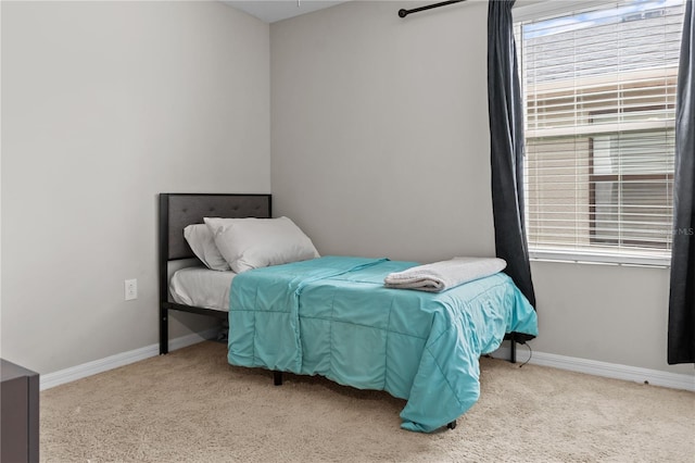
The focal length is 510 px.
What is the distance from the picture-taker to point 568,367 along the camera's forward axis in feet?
9.29

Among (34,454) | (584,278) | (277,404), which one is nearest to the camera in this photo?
(34,454)

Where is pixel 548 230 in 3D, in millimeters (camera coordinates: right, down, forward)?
(1160, -3, 2924)

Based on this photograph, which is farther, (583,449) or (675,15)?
(675,15)

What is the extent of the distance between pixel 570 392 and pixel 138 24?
3.10 m

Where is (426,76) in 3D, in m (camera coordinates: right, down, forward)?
(0.49, -0.97, 3.19)

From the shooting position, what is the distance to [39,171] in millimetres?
2521

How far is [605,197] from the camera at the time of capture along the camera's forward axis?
275 cm

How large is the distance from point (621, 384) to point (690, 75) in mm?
1546

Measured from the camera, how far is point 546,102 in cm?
290

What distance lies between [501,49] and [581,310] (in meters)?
1.51

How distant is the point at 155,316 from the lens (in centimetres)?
316

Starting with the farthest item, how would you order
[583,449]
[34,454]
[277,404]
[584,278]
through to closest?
[584,278] > [277,404] > [583,449] > [34,454]

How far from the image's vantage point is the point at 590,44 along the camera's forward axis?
9.03 feet

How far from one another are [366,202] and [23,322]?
82.1 inches

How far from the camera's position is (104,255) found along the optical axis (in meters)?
2.84

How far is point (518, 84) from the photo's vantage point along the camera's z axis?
2.87m

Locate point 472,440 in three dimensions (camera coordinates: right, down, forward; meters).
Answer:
(0.49, 0.82, 1.98)

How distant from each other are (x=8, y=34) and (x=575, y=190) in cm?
299

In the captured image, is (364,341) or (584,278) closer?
(364,341)

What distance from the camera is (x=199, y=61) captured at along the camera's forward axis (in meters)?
3.34

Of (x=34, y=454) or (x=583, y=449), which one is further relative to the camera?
(x=583, y=449)

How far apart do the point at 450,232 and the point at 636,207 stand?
101 cm
